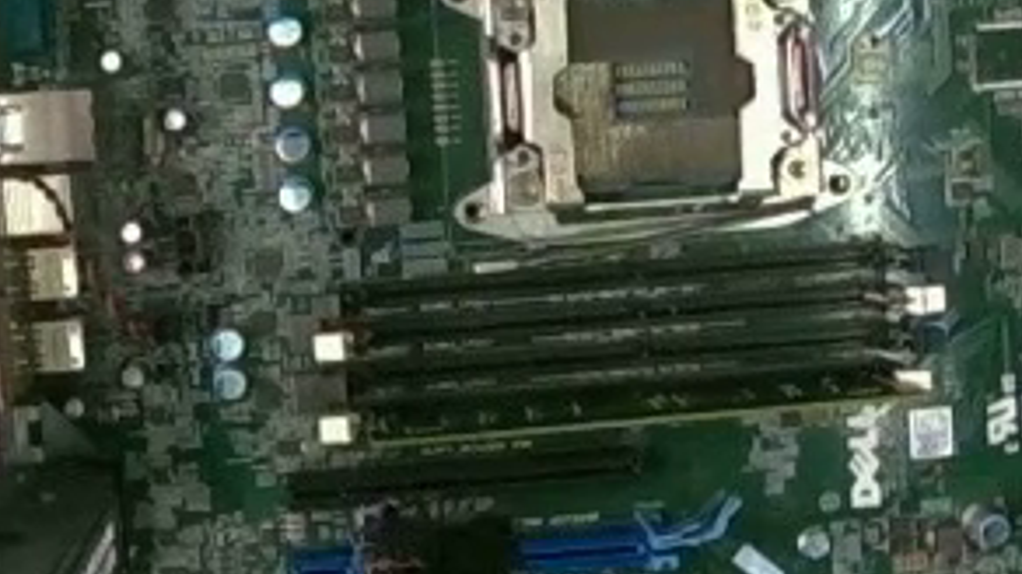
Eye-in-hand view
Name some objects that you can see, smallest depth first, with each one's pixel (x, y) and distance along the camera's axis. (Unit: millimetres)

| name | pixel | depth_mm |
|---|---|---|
| black memory slot | [866, 376] | 348 |
| blue plastic part | [715, 523] | 348 |
| black memory slot | [782, 267] | 350 |
| black memory slot | [687, 337] | 351 |
| black memory slot | [568, 376] | 351 |
| black memory slot | [390, 477] | 351 |

